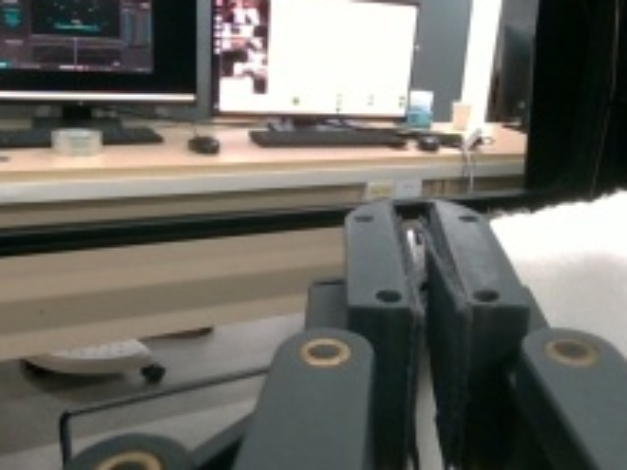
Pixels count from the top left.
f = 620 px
the depth at the spot at pixel column 557, row 183?
Answer: 1.47 metres
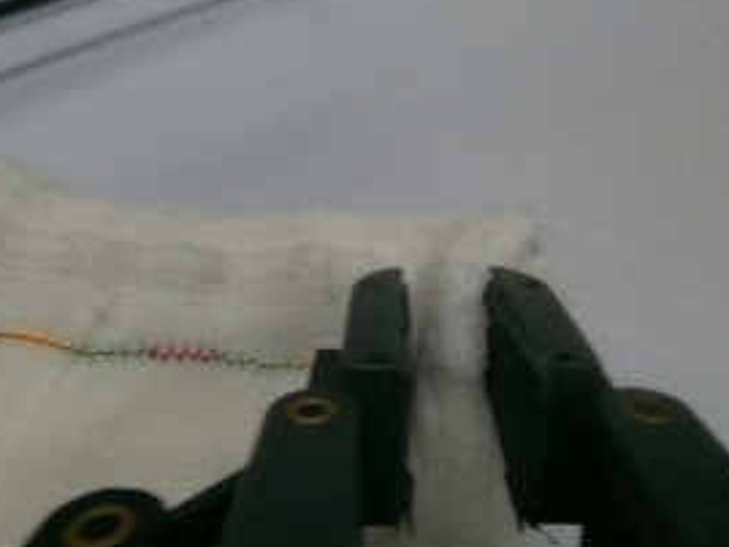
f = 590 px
the depth at the spot at pixel column 424, row 280?
Answer: 0.10 metres
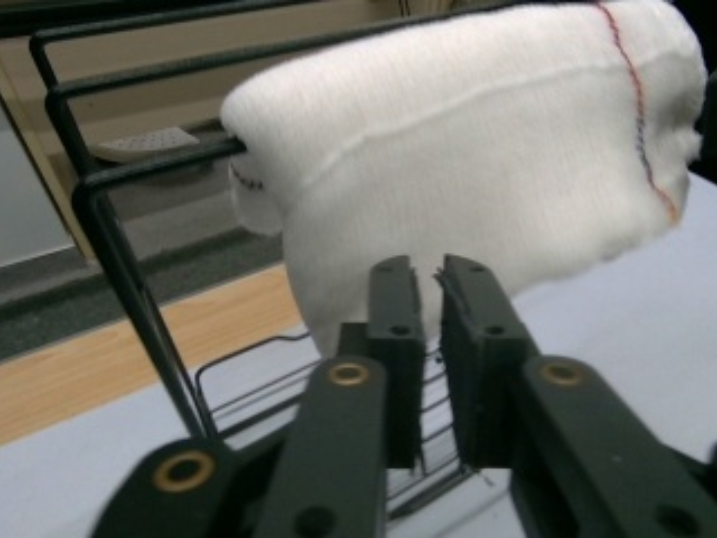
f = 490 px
the depth at the spot at pixel column 545, row 173?
Answer: 0.13 metres
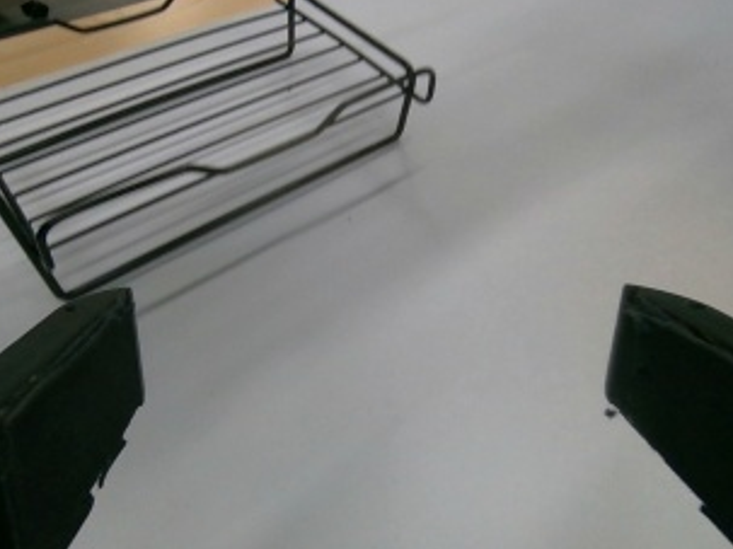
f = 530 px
the depth at the spot at pixel column 376, row 27?
Answer: 0.39 metres
